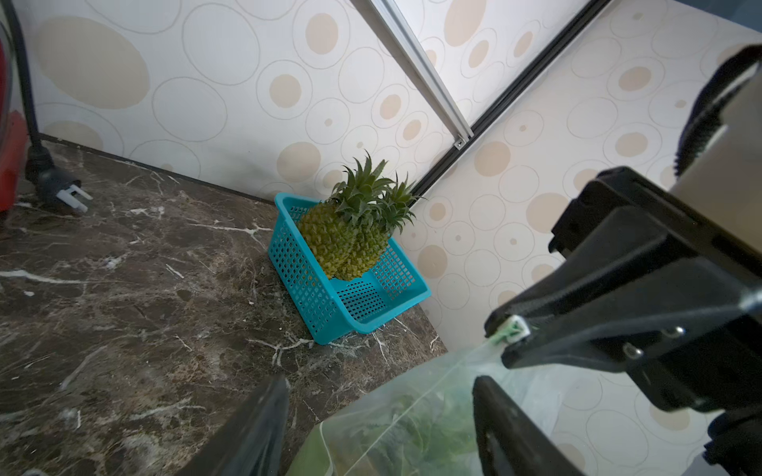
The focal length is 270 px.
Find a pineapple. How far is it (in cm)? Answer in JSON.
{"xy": [393, 212], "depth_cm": 53.1}
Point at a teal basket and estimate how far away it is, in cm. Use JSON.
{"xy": [339, 306], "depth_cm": 36.8}
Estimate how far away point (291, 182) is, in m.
0.656
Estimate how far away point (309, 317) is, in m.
0.432
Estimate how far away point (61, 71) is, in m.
0.338
